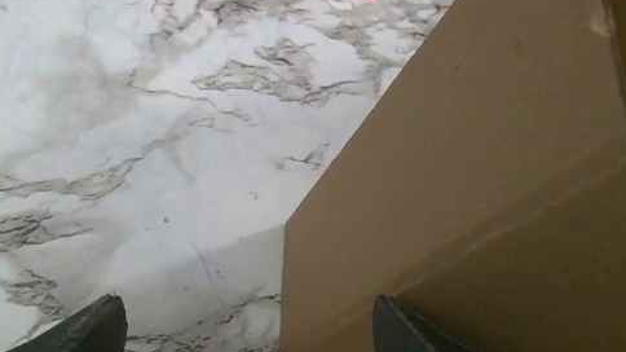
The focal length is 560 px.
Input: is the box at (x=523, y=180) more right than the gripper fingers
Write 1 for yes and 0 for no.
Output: 1
